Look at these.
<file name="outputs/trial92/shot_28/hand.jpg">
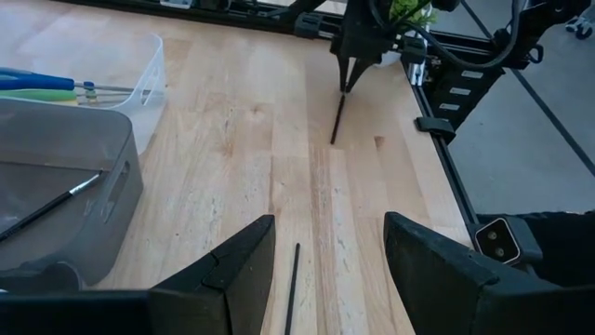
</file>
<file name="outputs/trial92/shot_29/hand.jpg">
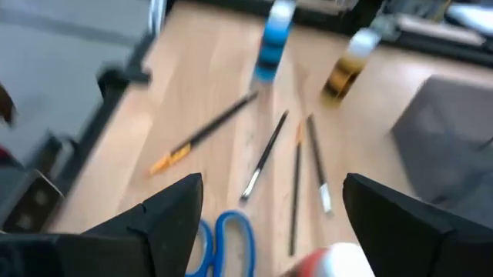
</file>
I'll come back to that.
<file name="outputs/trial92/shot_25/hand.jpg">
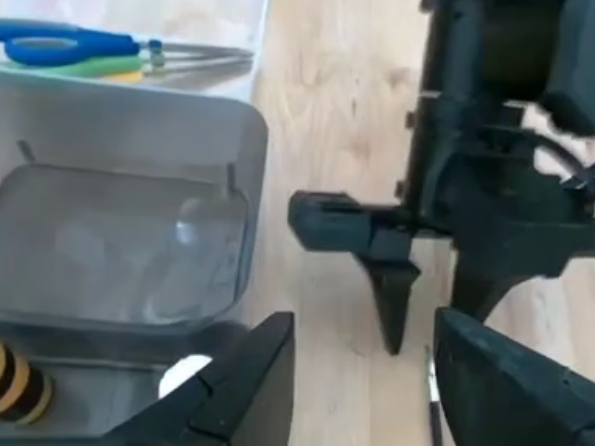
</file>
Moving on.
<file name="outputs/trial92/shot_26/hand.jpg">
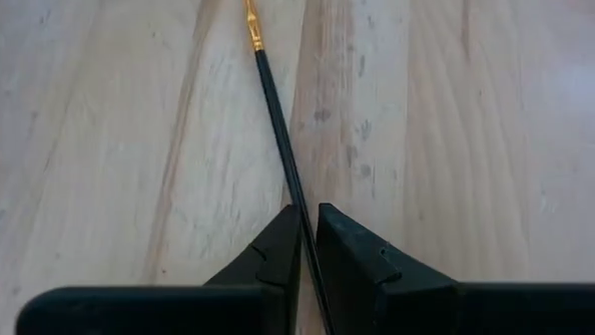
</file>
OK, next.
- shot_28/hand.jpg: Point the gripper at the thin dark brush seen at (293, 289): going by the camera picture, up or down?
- Down.
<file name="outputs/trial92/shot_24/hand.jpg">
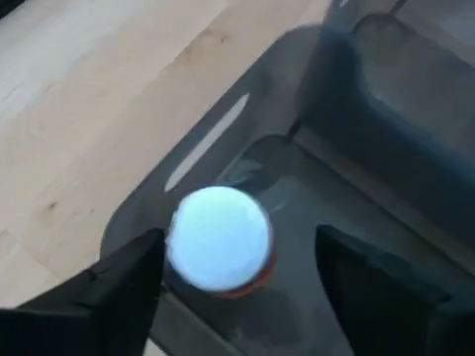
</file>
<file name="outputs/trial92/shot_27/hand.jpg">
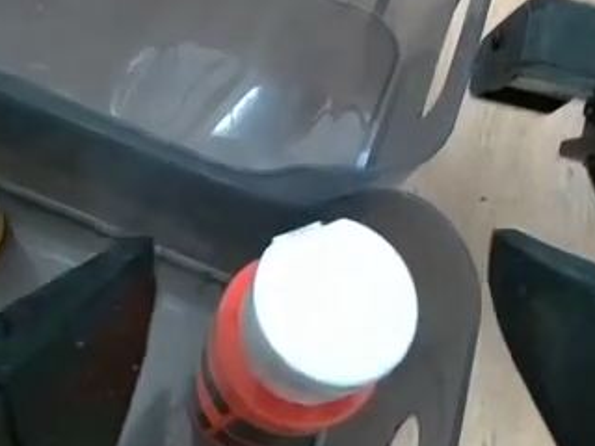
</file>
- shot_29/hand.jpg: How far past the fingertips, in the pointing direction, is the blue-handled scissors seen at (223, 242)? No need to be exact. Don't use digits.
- Three inches.
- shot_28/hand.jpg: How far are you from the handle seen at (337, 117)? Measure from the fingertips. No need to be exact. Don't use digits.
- Thirteen inches.
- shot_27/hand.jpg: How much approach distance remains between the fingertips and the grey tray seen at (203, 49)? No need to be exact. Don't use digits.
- Six inches.
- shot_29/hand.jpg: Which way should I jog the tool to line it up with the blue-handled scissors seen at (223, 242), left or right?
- Left.
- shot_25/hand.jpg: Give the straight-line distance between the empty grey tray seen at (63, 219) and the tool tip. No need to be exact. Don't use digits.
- Twelve inches.
